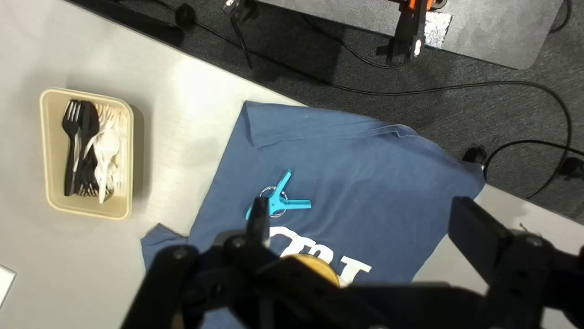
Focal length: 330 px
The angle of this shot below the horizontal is 71°.
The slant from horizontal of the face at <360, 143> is 2°.
